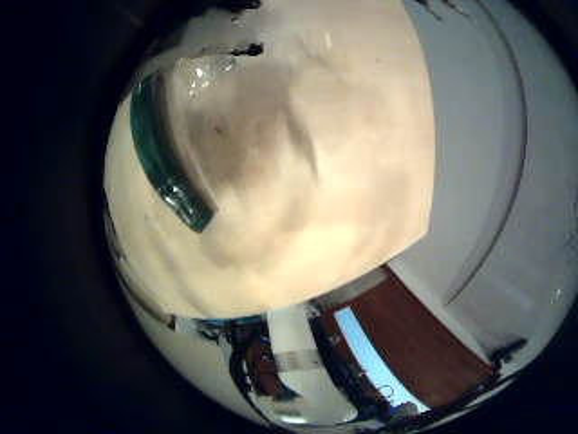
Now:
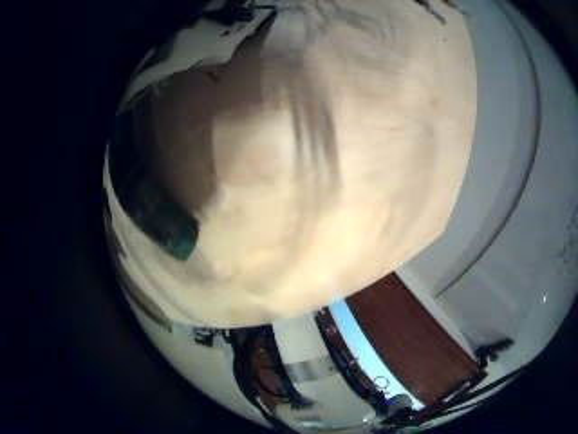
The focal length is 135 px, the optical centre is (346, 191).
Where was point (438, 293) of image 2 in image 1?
[447, 301]
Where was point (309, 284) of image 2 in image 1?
[290, 265]
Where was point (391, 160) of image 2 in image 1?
[332, 168]
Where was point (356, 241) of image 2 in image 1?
[320, 228]
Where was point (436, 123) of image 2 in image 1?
[372, 137]
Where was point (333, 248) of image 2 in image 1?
[302, 232]
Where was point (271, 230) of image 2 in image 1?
[260, 214]
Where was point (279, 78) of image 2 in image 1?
[258, 133]
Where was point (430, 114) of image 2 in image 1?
[364, 132]
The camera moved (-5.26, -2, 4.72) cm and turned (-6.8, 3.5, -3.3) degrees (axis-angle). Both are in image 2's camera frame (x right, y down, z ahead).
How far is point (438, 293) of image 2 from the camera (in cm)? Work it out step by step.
In image 1: (447, 301)
Lens distortion: too large to triangulate
Depth: about 87.2 cm
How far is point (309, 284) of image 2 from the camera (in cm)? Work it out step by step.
In image 1: (290, 265)
Lens distortion: too large to triangulate
Depth: about 11.9 cm
